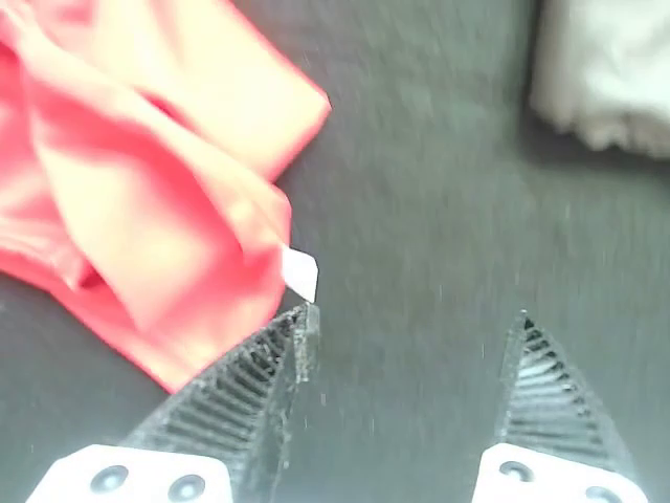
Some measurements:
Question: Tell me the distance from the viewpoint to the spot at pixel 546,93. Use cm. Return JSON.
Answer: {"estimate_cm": 18.4}

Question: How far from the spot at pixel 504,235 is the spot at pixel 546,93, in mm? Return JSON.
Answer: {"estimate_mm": 59}

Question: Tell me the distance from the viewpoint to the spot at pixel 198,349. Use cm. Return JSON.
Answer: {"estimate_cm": 19.1}

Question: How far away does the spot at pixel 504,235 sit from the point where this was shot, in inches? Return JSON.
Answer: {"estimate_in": 8.1}

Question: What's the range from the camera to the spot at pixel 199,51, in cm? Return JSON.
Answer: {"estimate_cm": 18.5}

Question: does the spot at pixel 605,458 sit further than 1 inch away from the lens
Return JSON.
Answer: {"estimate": true}

